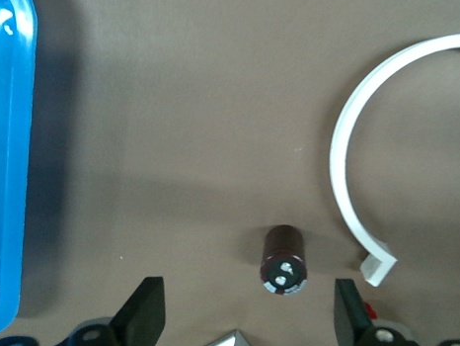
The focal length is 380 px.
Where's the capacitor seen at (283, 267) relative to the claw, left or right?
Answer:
right
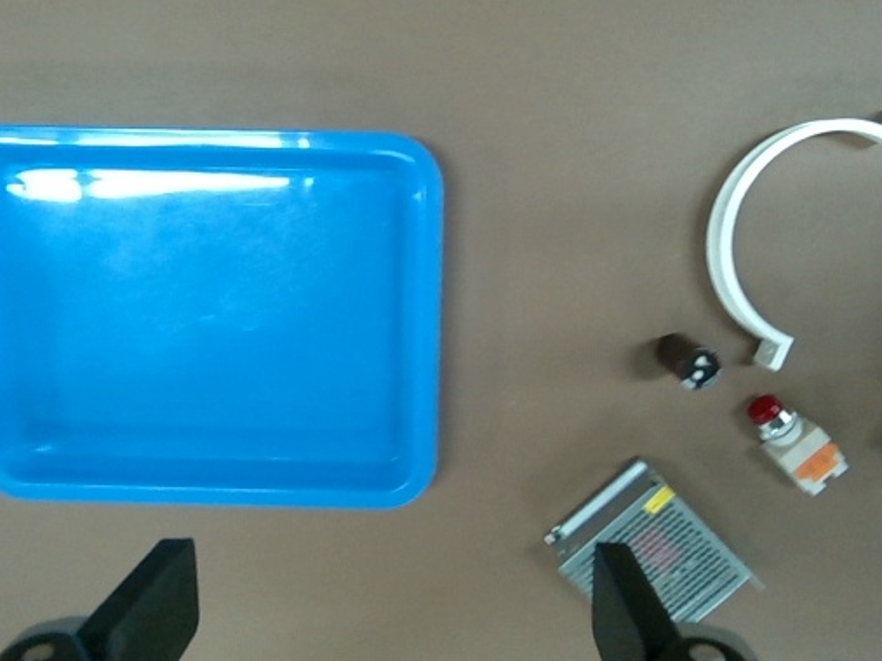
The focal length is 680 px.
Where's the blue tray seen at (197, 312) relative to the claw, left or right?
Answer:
left
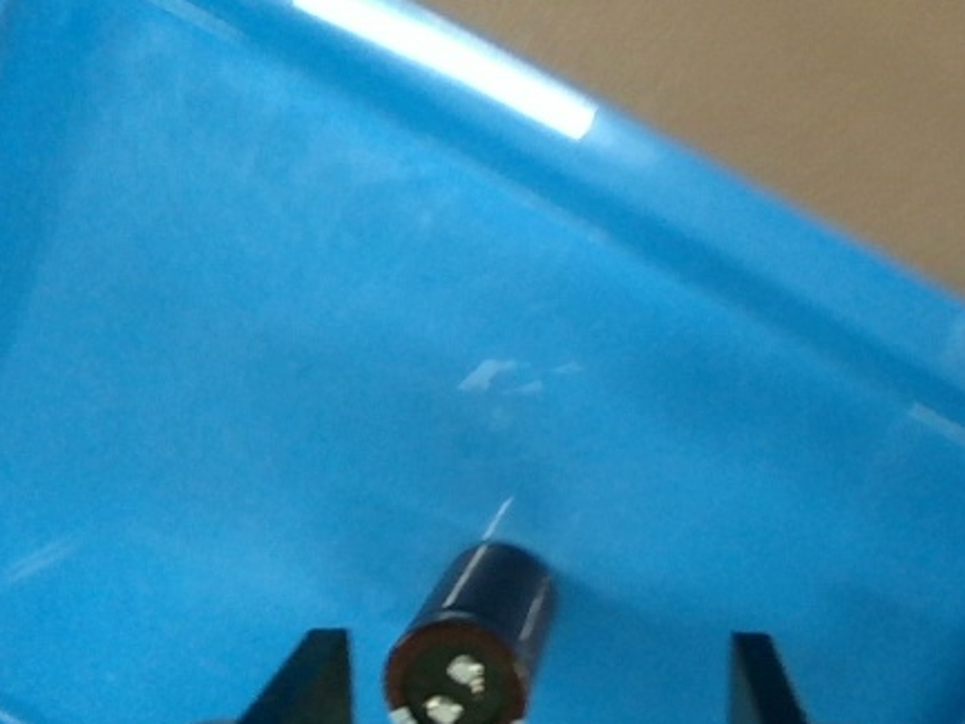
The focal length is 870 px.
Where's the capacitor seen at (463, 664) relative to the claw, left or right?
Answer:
left
